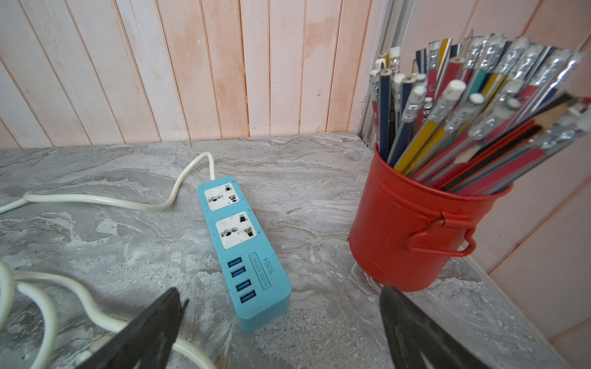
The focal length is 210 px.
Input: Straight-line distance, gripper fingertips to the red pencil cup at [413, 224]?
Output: approx. 122 mm
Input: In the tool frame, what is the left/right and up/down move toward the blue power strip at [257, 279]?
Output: 24 mm left, 64 mm down
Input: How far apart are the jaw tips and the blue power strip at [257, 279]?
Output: approx. 93 mm
